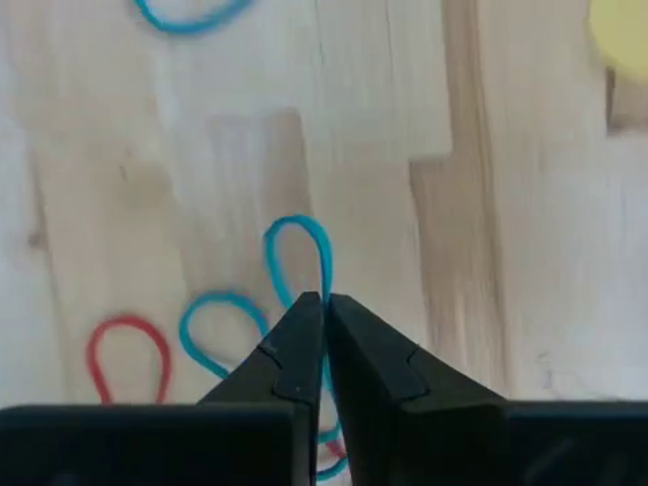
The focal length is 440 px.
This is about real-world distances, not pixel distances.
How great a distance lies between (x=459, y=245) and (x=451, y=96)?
1.74 inches

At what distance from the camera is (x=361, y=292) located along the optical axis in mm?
141

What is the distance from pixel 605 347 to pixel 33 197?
7.43 inches

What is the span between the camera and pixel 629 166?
0.440ft

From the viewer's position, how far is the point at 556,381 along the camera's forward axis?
14.5 centimetres

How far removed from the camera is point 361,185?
13.6cm

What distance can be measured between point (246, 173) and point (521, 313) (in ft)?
0.32

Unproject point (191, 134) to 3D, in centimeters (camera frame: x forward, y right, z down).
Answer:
(13.4, -4.1, -3.4)

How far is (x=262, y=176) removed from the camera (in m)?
0.14

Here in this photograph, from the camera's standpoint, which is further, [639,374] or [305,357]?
[639,374]

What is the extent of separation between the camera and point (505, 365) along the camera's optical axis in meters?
0.14

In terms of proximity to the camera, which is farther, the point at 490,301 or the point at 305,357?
the point at 490,301

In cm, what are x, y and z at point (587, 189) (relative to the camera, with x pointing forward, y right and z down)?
(13.5, 7.7, -1.6)

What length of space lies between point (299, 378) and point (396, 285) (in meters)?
0.08

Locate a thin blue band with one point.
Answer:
[301,263]

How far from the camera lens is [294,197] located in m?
0.14

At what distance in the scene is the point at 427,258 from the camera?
139 mm

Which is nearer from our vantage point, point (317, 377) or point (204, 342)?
point (317, 377)
